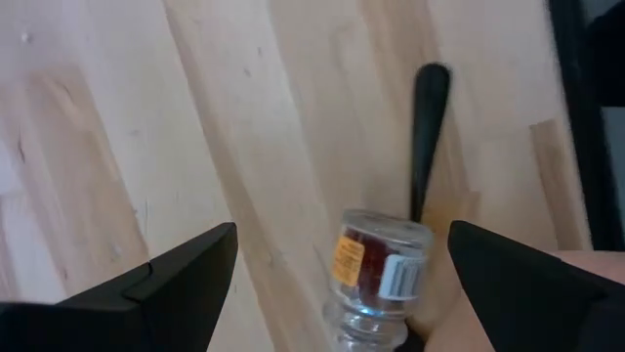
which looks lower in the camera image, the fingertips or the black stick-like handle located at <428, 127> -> The fingertips
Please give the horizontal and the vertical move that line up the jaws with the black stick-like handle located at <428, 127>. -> 1.9 inches to the right and 1.0 inches up
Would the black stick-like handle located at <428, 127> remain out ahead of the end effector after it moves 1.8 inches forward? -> Yes
